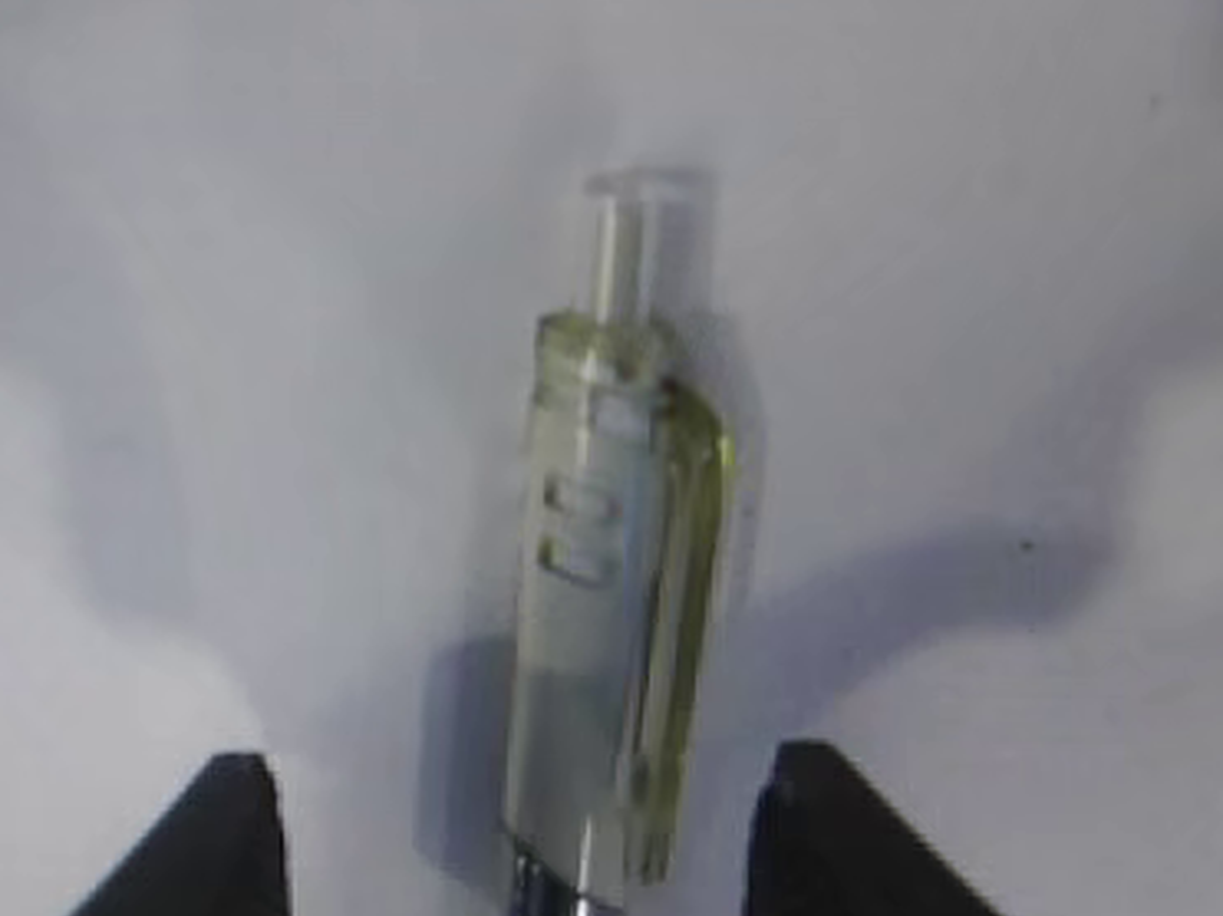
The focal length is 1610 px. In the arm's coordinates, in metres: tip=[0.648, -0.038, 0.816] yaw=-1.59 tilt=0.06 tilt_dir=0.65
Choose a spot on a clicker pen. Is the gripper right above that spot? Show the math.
Clicker pen: at (591, 818)
Spot straight below the gripper: (511, 734)
Gap right in the picture ~ 0.007 m
Gap up in the picture ~ -0.007 m
Picture right, in the arm's axes = (cos(yaw), sin(yaw)) = (cos(-1.59), sin(-1.59)) = (-0.019, -1.000)
Picture up, in the arm's axes = (-sin(yaw), cos(yaw)) = (1.000, -0.019)
Move = gap right * picture right + gap up * picture up = 0.007 * (-0.019, -1.000) + (-0.007) * (1.000, -0.019) = (-0.007, -0.007) m
Goal = tip + move = (0.648, -0.038) + (-0.007, -0.007) = (0.641, -0.045) m
Distance to move = sqrt((-0.007)**2 + (-0.007)**2) = 0.010 m
Lined up (within 0.02 m)? 0.010 < 0.02, so yes
